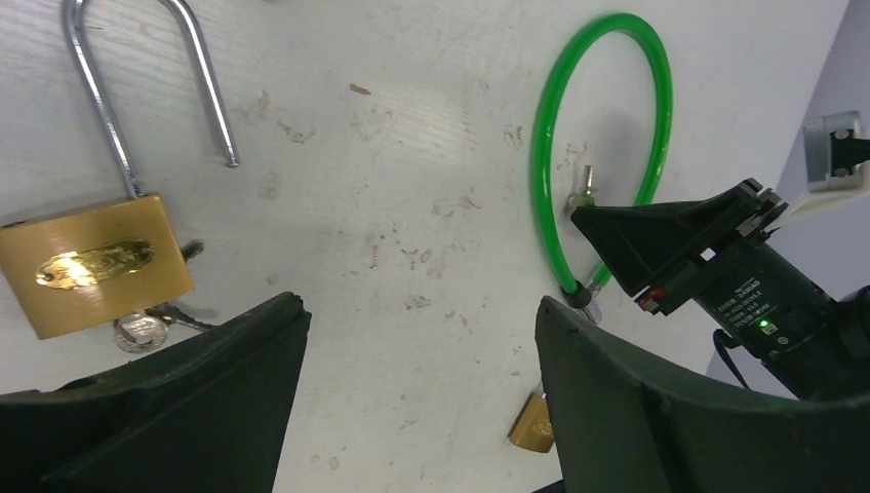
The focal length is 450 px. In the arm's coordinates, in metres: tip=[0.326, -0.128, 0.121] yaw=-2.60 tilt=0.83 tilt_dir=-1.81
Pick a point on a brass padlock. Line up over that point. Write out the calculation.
Brass padlock: pixel (91, 262)
Spot straight below the gripper: (294, 227)
Offset right in the image ≈ -0.087 m
Offset up in the image ≈ 0.005 m (measured parallel to the ground, though from here the point appears below the landing spot)
Image right, in the arm's axes = (cos(yaw), sin(yaw)) = (cos(-2.60), sin(-2.60)) = (-0.857, -0.516)
Image up, in the arm's axes = (-sin(yaw), cos(yaw)) = (0.516, -0.857)
Move = offset right · image right + offset up · image up = -0.087 · (-0.857, -0.516) + 0.005 · (0.516, -0.857) = (0.077, 0.041) m
Goal = tip + move = (0.326, -0.128) + (0.077, 0.041) = (0.403, -0.087) m
Distance to move = √(0.077² + 0.041²) = 0.087 m
Already lined up (within 0.02 m)? 0.087 ≥ 0.02, so no
